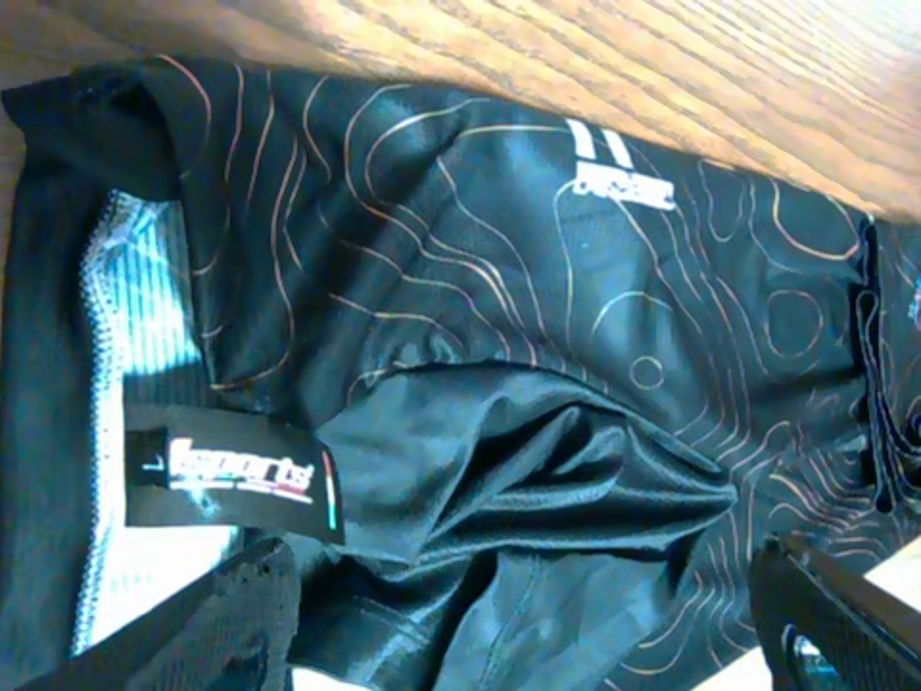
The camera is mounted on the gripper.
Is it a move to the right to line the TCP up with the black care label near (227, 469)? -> no
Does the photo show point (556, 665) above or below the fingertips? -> Point (556, 665) appears below the fingertips in the photo.
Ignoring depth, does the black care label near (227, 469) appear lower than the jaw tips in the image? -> No.
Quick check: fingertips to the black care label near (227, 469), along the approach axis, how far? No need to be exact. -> The axial distance from the jaws to the black care label near (227, 469) is 4cm.
